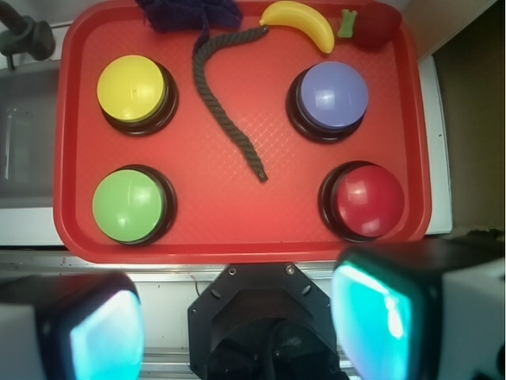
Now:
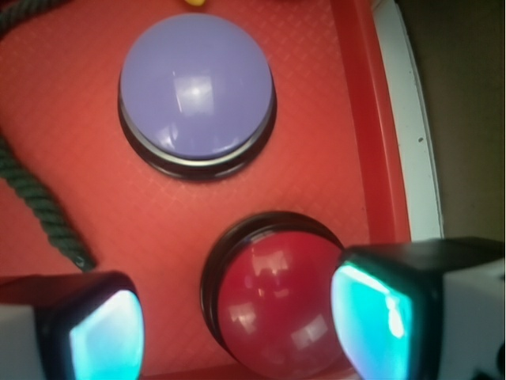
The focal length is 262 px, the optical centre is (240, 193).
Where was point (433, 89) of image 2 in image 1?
[449, 107]
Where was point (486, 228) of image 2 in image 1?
[473, 182]
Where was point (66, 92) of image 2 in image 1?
[256, 90]
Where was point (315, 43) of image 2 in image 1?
[385, 77]
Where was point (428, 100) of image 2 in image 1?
[446, 113]
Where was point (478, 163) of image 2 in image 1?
[470, 147]
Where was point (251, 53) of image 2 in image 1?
[360, 82]
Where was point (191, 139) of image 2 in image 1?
[331, 118]
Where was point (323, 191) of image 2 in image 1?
[384, 155]
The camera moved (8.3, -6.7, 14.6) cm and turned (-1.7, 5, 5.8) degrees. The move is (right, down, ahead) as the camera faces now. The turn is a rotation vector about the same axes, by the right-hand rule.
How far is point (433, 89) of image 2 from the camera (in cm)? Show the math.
In image 1: (449, 107)
Lens distortion: too large to triangulate
Depth by eye ≈ 16.6 cm
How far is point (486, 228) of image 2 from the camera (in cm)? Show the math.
In image 1: (473, 182)
Lens distortion: too large to triangulate
Depth by eye ≈ 14.4 cm
